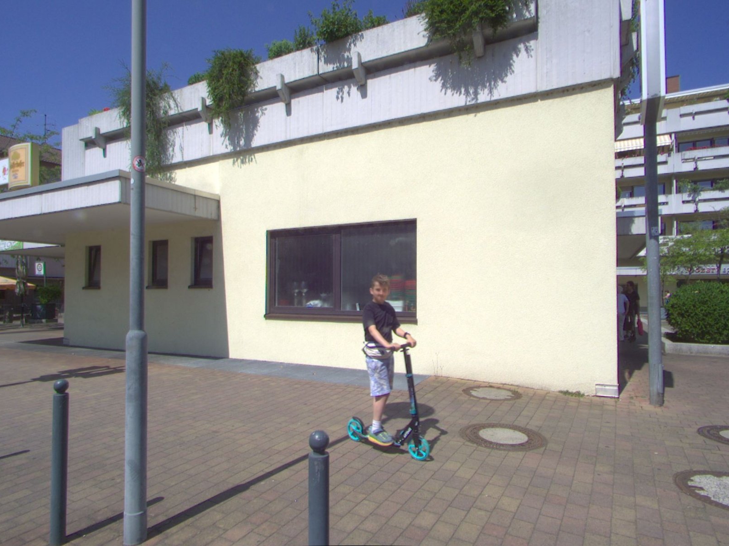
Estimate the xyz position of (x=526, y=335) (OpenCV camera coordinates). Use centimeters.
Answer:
(221, 82, 614)

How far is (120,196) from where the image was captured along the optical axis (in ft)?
22.9

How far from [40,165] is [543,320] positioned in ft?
30.1

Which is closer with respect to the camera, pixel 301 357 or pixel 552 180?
pixel 552 180

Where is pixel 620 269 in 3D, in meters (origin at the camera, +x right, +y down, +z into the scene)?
(3.20, -0.04, 5.67)

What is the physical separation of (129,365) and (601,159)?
8.01m

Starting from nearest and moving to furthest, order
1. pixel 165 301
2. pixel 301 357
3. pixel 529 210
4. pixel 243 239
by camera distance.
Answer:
pixel 529 210 → pixel 301 357 → pixel 243 239 → pixel 165 301

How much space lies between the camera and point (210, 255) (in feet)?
30.1

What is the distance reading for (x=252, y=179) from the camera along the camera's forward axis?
8.46 metres

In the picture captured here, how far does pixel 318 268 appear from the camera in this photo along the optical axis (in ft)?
36.7

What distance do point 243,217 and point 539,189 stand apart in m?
5.25

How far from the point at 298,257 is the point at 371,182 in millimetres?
3937

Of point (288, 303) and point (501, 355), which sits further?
point (288, 303)

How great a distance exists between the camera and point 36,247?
46.2ft

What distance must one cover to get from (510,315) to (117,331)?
340 inches

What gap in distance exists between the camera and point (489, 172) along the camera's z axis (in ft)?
21.2

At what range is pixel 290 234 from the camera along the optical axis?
318 inches

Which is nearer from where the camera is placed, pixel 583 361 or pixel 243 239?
pixel 583 361

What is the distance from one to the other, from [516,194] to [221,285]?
5.64m

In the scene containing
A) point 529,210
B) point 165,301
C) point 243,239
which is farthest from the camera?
point 165,301

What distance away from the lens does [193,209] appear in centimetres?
823

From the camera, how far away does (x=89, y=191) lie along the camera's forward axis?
736cm

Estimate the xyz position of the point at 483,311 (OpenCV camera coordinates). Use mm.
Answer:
(1701, 528, 6417)
